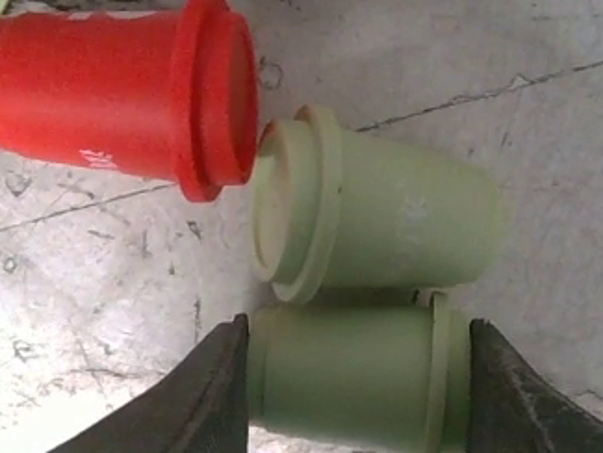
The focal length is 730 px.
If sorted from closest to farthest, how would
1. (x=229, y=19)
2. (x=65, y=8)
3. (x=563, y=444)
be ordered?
(x=563, y=444), (x=229, y=19), (x=65, y=8)

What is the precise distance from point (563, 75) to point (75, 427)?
0.132m

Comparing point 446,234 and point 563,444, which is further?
point 446,234

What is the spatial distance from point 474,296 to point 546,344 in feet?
0.073

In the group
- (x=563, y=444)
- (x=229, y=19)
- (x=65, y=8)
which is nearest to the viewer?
(x=563, y=444)

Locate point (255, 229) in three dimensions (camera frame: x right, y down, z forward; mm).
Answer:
(-9, 1, 149)

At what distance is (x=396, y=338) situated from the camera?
13.7 cm

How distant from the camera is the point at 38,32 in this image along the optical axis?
0.411ft

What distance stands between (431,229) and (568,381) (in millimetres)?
65

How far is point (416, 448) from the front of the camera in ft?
0.449

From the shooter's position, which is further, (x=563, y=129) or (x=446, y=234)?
(x=563, y=129)

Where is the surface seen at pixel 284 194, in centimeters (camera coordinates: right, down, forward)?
(-0.3, -0.6, 12.9)

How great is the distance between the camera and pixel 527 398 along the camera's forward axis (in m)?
0.098

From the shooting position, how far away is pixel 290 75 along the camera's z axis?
0.496 ft

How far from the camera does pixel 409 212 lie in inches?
5.17

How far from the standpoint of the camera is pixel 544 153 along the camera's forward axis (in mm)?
157

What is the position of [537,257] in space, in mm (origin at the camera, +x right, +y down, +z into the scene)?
(54, 7, 162)

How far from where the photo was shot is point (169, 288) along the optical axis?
0.160 metres

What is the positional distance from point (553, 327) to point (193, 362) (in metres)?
0.089

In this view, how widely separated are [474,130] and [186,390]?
85 mm

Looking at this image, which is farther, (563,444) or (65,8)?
(65,8)

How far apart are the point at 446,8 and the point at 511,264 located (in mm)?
58

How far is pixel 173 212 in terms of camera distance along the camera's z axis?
0.156 m
